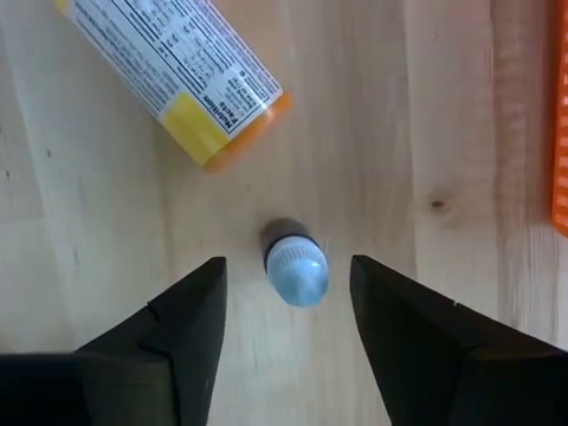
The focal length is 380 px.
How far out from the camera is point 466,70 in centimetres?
13.9

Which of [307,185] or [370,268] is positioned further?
[307,185]

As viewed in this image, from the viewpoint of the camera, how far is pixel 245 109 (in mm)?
100

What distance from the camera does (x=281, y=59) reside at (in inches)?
5.16

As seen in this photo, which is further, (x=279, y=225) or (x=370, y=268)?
(x=279, y=225)

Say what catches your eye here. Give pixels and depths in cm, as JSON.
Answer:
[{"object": "orange-capped bottle", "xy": [174, 71], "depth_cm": 9.6}, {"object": "pale blue cap", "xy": [296, 266], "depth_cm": 10.7}]

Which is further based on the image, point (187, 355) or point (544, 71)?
point (544, 71)

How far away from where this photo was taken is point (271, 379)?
0.509 feet

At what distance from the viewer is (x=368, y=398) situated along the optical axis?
16.2 centimetres

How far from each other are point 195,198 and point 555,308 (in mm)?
152

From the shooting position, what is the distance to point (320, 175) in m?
0.141

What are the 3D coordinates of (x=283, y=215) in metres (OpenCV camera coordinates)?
(0.000, 0.001, 0.142)

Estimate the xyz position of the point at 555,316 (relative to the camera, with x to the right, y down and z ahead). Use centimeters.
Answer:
(11.1, 4.3, 16.4)

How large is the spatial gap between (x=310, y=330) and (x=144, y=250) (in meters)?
0.071

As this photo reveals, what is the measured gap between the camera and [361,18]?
13.2 cm

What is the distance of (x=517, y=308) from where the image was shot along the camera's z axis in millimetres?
161

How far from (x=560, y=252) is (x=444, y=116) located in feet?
0.243

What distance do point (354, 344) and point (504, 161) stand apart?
0.090m
